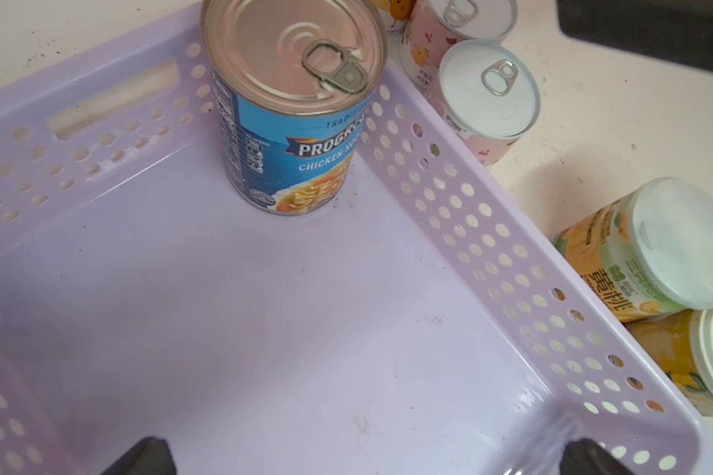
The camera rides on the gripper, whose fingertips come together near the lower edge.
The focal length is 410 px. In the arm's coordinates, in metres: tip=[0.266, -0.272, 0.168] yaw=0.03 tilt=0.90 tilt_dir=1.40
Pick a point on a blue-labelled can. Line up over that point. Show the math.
Blue-labelled can: at (290, 85)
Spot straight below the gripper: (302, 435)
Error right in the picture ≈ -0.023 m
Error up in the picture ≈ 0.137 m
Picture right, in the arm's axes = (cos(yaw), sin(yaw)) = (cos(0.03), sin(0.03)) = (1.000, 0.030)
Picture up, in the arm's axes = (-sin(yaw), cos(yaw)) = (-0.030, 1.000)
Move = error right · picture right + error up · picture up = -0.023 · (1.000, 0.030) + 0.137 · (-0.030, 1.000) = (-0.027, 0.136) m
Goal = tip + move = (0.266, -0.272) + (-0.027, 0.136) = (0.239, -0.136) m
Distance to move = √((-0.027)² + 0.136²) = 0.139 m
Lined up before the move (within 0.02 m)? 0.139 ≥ 0.02, so no
